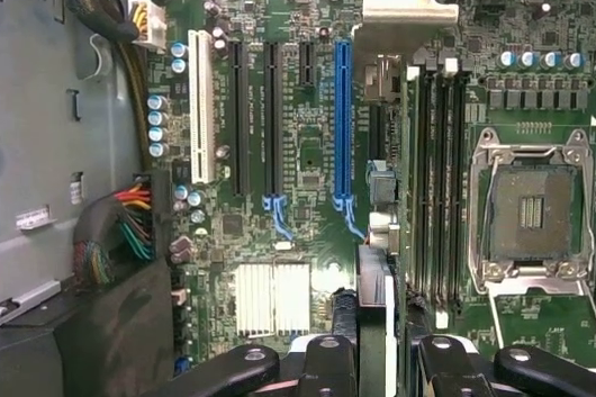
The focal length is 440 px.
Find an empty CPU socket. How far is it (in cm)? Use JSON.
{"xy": [533, 211], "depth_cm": 27.1}
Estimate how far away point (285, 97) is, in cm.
26.3
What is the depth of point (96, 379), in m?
0.175
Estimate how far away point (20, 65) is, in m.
0.170
